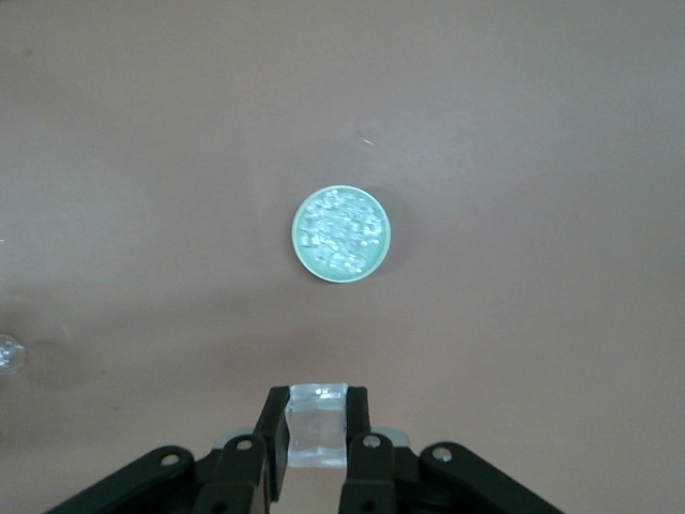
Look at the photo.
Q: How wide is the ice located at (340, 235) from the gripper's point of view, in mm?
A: I'd say 109 millimetres.
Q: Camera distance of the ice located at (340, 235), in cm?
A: The ice located at (340, 235) sits about 59.7 centimetres away.
